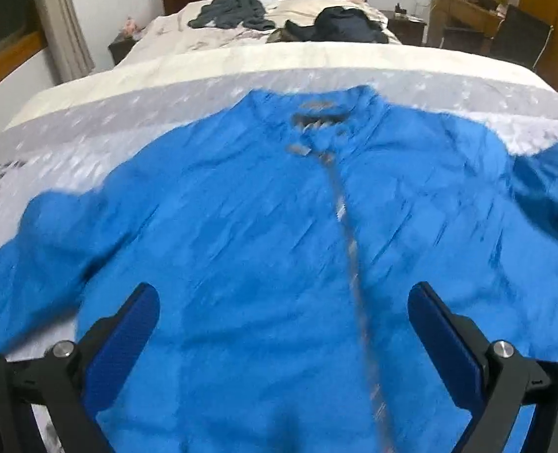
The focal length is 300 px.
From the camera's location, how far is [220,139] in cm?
32.9

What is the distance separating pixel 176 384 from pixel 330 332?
109 millimetres

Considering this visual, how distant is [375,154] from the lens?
0.309m

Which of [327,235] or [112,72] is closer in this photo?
[327,235]

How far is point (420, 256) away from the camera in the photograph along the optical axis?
22.1cm

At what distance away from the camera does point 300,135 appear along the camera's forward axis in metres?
0.337

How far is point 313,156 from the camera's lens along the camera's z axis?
314 millimetres

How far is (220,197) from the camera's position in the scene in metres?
0.271

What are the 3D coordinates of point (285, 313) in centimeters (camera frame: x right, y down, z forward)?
(0.5, 6.0, 20.2)

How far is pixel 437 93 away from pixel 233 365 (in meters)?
0.489

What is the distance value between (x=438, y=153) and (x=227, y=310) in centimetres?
27.5

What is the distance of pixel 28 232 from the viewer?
22.6 cm

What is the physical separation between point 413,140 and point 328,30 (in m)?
0.528

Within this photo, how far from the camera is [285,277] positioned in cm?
22.1

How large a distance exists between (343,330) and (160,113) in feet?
1.314

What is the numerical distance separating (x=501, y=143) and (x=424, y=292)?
33.0 cm

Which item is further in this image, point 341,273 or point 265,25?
point 265,25

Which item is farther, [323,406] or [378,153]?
[378,153]

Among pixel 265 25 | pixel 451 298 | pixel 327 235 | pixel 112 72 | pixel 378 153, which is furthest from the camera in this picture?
pixel 265 25

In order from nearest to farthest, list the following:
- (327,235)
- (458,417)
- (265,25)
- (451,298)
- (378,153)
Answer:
(458,417) → (451,298) → (327,235) → (378,153) → (265,25)

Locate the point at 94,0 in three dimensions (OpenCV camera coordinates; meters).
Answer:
(-1.490, -1.746, 1.555)

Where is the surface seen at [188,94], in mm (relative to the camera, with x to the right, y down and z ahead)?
(-149, -213, 448)

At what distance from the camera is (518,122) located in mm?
373
